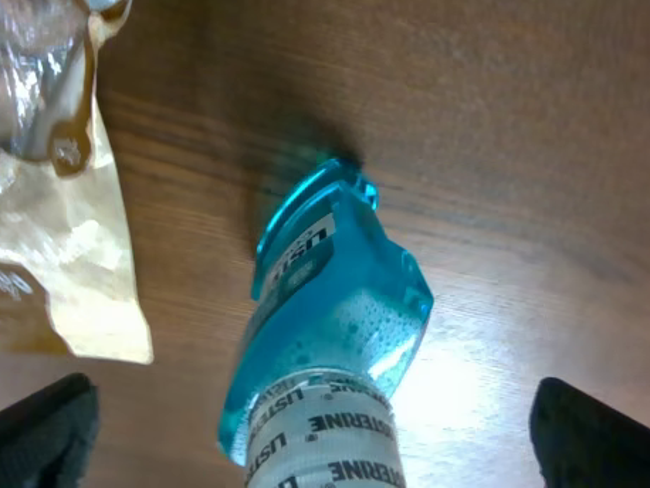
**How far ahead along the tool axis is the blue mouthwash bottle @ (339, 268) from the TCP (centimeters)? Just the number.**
3.4

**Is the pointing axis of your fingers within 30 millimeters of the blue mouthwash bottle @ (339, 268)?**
yes

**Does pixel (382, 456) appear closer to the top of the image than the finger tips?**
no

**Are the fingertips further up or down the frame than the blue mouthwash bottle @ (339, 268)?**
down

